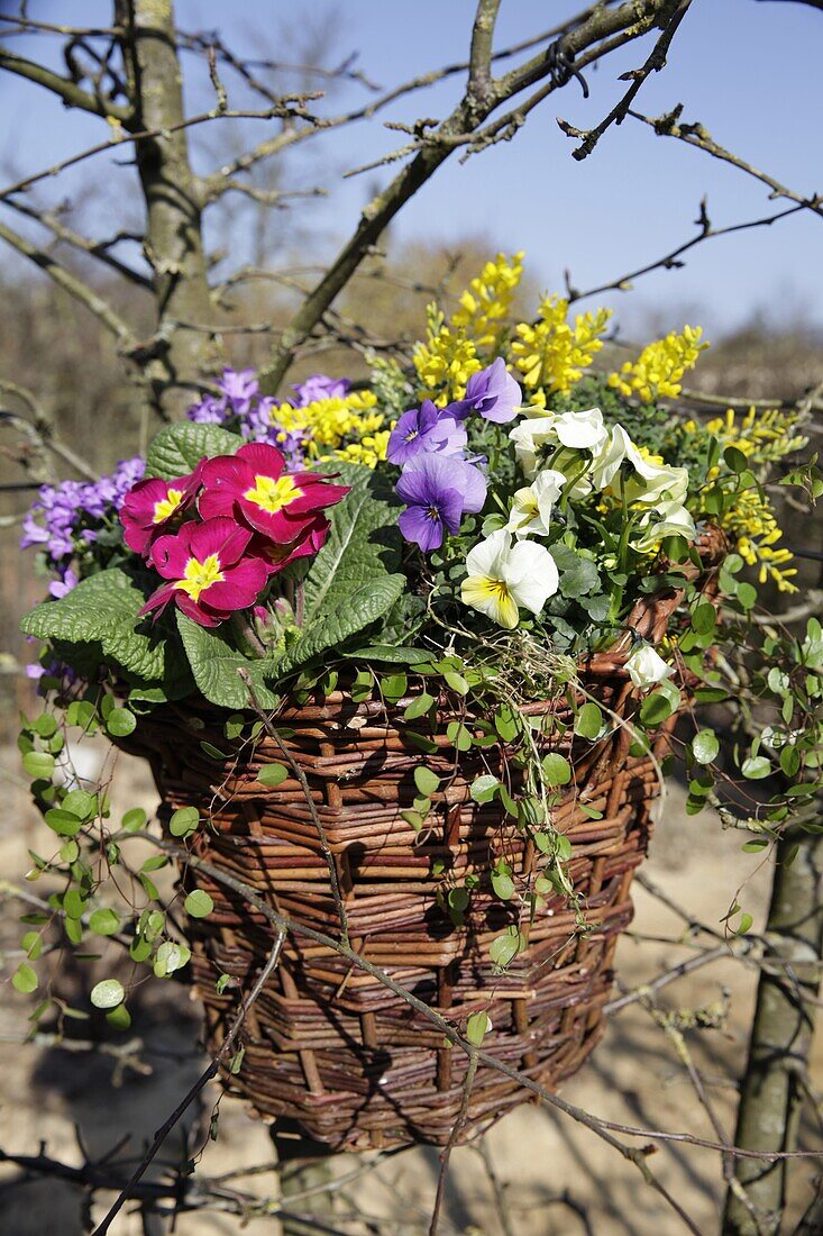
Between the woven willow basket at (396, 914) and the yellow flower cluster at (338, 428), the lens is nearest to the woven willow basket.
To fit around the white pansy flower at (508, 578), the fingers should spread 0.03m.
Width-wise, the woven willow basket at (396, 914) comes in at 0.21m.
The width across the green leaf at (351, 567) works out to 0.04m.
